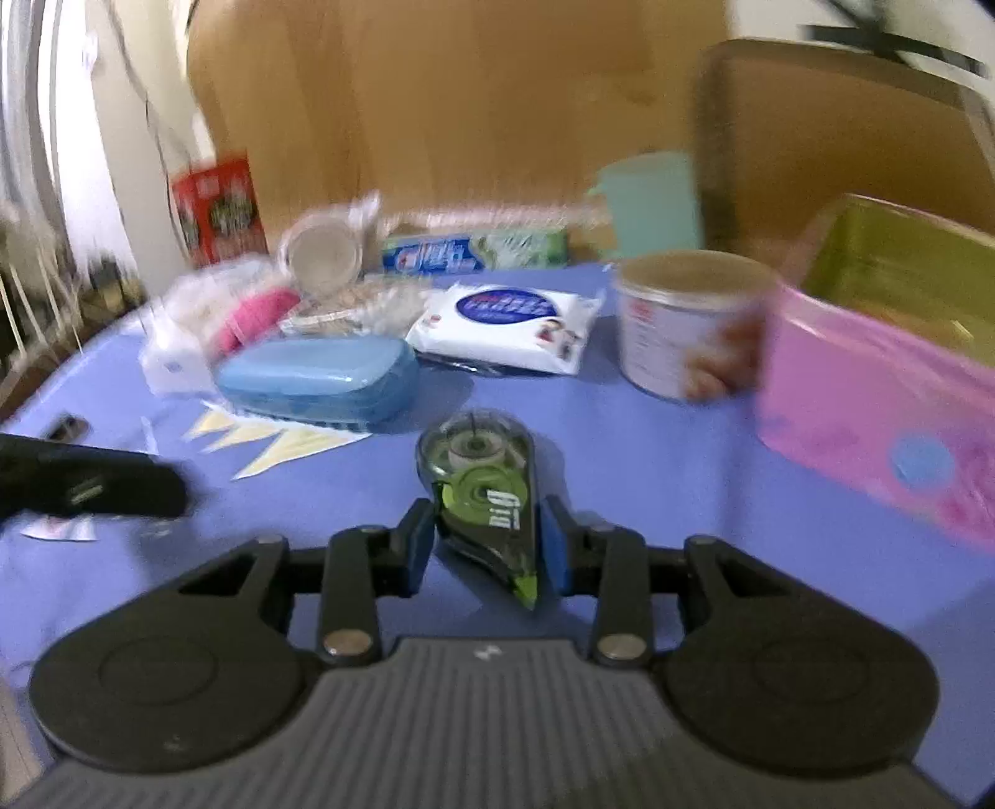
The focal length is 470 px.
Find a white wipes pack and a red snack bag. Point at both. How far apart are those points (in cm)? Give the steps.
White wipes pack: at (506, 327), depth ≈ 24.8 cm
Red snack bag: at (218, 209), depth ≈ 46.0 cm
Offset in the image plane ≈ 38.3 cm
Depth offset = 46.0 − 24.8 = 21.2 cm
Total distance = √(offset in the image plane² + depth offset²) = √(38.3² + 21.2²) = 43.8 cm
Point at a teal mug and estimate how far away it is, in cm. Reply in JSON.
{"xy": [649, 206], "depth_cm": 34.4}
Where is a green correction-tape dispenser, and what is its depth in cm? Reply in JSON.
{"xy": [482, 483], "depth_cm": 14.6}
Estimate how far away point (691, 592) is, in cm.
7.5
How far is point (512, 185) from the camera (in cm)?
48.0
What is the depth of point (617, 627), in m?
0.060
